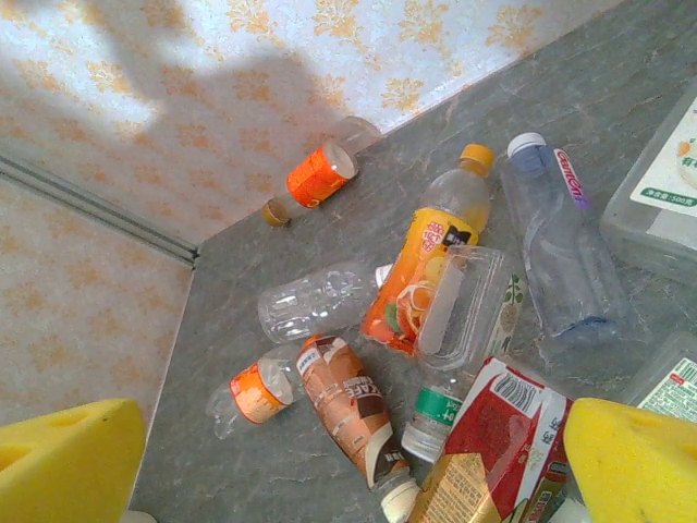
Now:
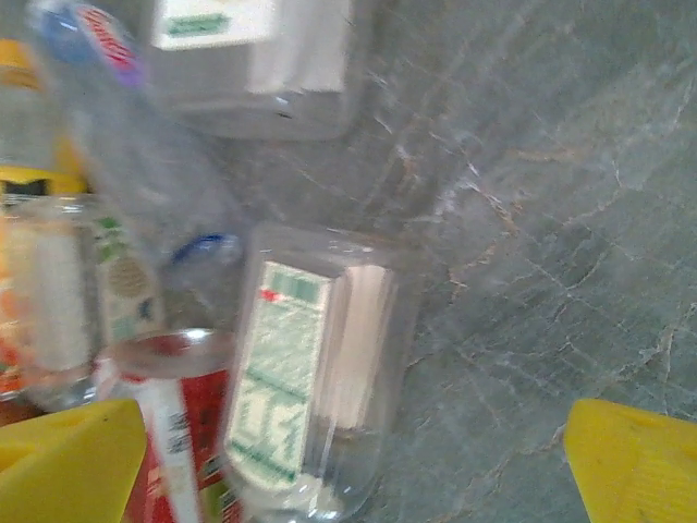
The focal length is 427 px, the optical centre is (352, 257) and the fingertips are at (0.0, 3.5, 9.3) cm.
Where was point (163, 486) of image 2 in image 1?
[526, 458]
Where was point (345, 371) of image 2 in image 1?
out of view
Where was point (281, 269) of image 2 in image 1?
[692, 365]
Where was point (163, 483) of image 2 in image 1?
[527, 456]
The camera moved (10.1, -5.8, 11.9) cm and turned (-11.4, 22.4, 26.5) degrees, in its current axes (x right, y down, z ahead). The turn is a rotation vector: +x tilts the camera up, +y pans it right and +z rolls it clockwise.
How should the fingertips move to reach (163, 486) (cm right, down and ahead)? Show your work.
Same point in image 1: (526, 458)
Lens distortion: small
With the camera's turn undone = (526, 458) rotated by (11.4, -22.4, -26.5) degrees = (393, 302)
Shift in x = 393 - 163 = 230 px
Pixels from centre = 393 - 352 = 41 px
Depth = (focal length × move right - pixels from centre × move ahead) / shift = (427 × 10.1 - 41 × 11.9) / 230 = (4312.7 - 487.9) / 230 = 3824.8 / 230 = 16.6 cm
Right of the camera = (x - centre x) × depth / focal length = (163 - 352) × 16.6 / 427 = -7.3 cm
Down from the camera = (y - centre y) × depth / focal length = (486 - 257) × 16.6 / 427 = 8.9 cm
From the fingertips = (right, down, depth) - fingertips = (-7.3, 8.9, 16.6) - (0.0, 3.5, 9.3) = (-7.3, 5.4, 7.3) cm
Between the fingers? no
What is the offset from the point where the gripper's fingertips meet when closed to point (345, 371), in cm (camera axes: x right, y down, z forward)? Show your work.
Same point in image 1: out of view, so can't triangulate
Depth by eye ≈ 14.8 cm
Right of the camera = (x - centre x) × depth / focal length = (345 - 352) × 14.8 / 427 = -0.2 cm
Down from the camera = (y - centre y) × depth / focal length = (371 - 257) × 14.8 / 427 = 4.0 cm
From the fingertips = (right, down, depth) - fingertips = (-0.2, 4.0, 14.8) - (0.0, 3.5, 9.3) = (-0.2, 0.5, 5.5) cm
Between the fingers? no
